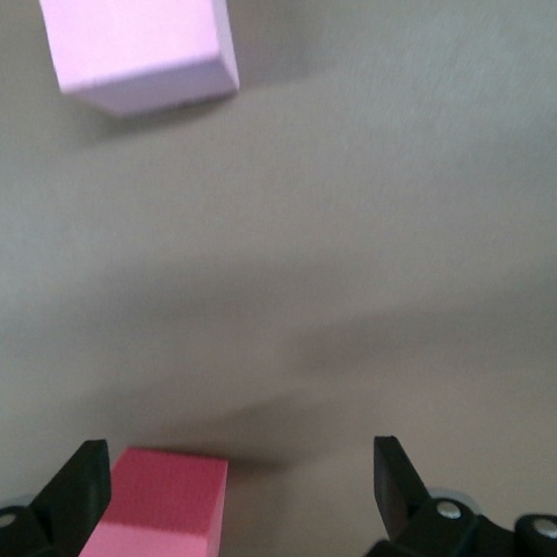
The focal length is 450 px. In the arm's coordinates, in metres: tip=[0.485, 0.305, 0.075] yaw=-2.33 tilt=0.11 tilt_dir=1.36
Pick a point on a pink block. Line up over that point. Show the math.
Pink block: pixel (142, 49)
Going straight down, the gripper lands at: (265, 365)
Gap right in the picture ≈ -0.037 m
Gap up in the picture ≈ 0.142 m
Picture right, in the arm's axes = (cos(yaw), sin(yaw)) = (cos(-2.33), sin(-2.33)) = (-0.688, -0.725)
Picture up, in the arm's axes = (-sin(yaw), cos(yaw)) = (0.725, -0.688)
Move = gap right * picture right + gap up * picture up = -0.037 * (-0.688, -0.725) + 0.142 * (0.725, -0.688) = (0.128, -0.071) m
New position = tip + move = (0.485, 0.305) + (0.128, -0.071) = (0.613, 0.234) m
Distance to move = sqrt(0.128^2 + (-0.071)^2) = 0.146 m
Lined up before moving (within 0.02 m)? 0.146 >= 0.02, so no
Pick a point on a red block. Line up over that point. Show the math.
Red block: pixel (157, 507)
Going straight down, the gripper lands at: (265, 365)
Gap right in the picture ≈ -0.048 m
Gap up in the picture ≈ -0.055 m
Picture right, in the arm's axes = (cos(yaw), sin(yaw)) = (cos(-2.33), sin(-2.33)) = (-0.688, -0.725)
Picture up, in the arm's axes = (-sin(yaw), cos(yaw)) = (0.725, -0.688)
Move = gap right * picture right + gap up * picture up = -0.048 * (-0.688, -0.725) + (-0.055) * (0.725, -0.688) = (-0.007, 0.073) m
New position = tip + move = (0.485, 0.305) + (-0.007, 0.073) = (0.478, 0.378) m
Distance to move = sqrt((-0.007)^2 + 0.073^2) = 0.073 m
Lined up before moving (within 0.02 m)? 0.073 >= 0.02, so no
